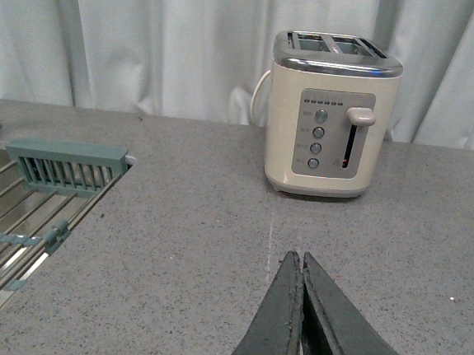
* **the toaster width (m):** 0.145
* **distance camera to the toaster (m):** 0.358
